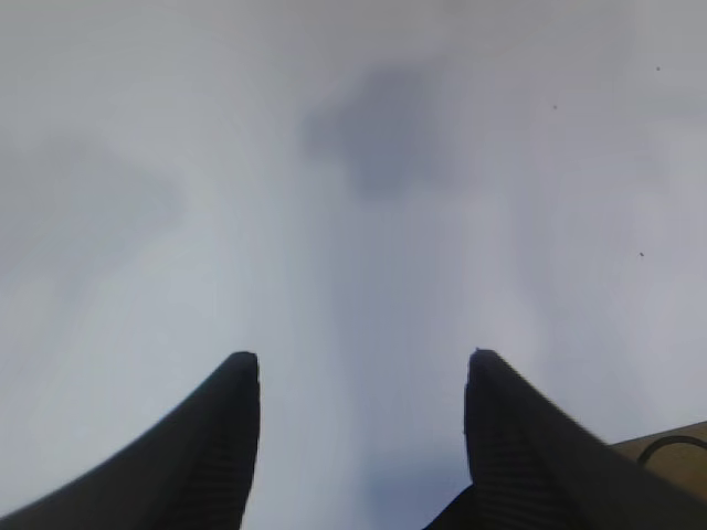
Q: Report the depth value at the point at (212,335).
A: 0.280 meters
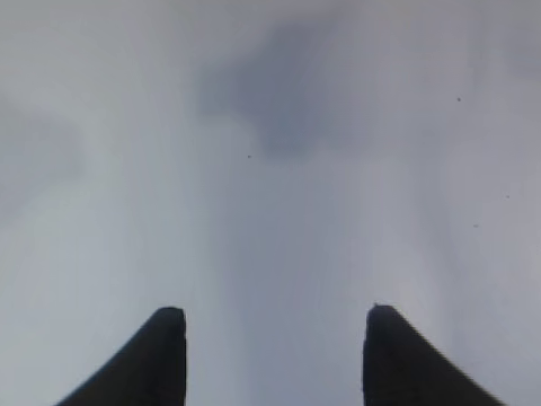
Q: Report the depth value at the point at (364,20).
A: 0.277 meters
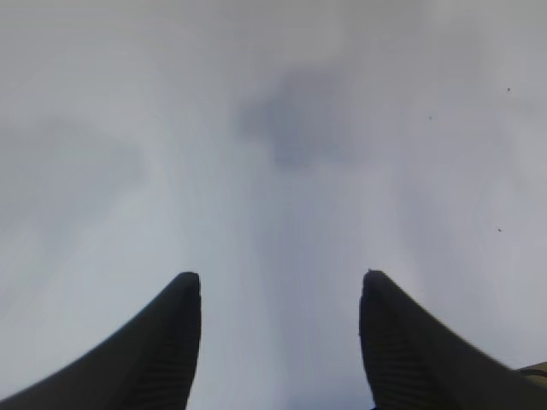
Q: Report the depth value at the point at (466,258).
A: 0.305 meters
